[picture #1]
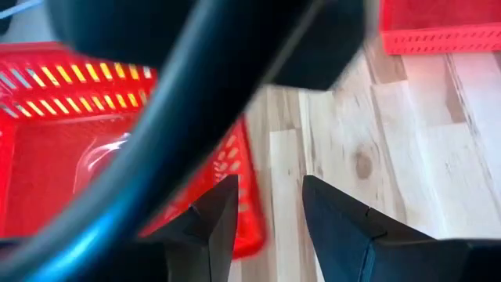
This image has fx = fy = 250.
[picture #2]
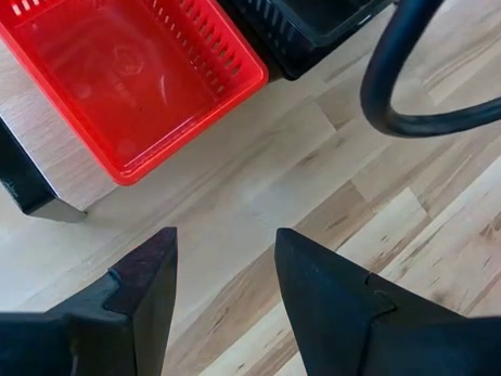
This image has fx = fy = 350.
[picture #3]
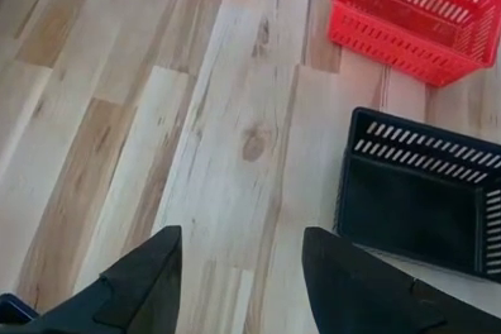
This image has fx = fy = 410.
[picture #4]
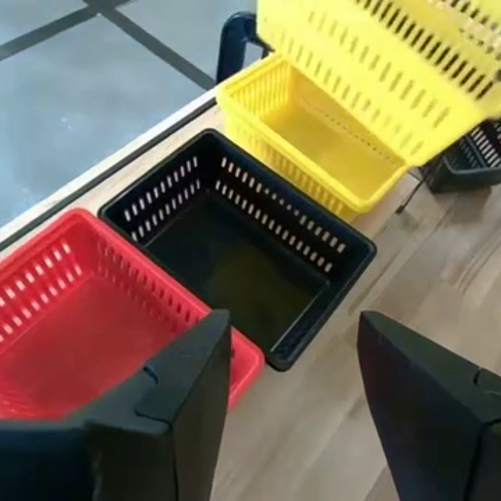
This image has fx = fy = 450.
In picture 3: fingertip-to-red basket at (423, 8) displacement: right 22 cm, up 8 cm and forward 38 cm
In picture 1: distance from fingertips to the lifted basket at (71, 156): 33 cm
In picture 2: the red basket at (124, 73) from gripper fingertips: 20 cm
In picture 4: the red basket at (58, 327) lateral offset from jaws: left 16 cm
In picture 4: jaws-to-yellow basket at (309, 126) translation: right 4 cm, up 2 cm and forward 40 cm
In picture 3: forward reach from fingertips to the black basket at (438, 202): 24 cm
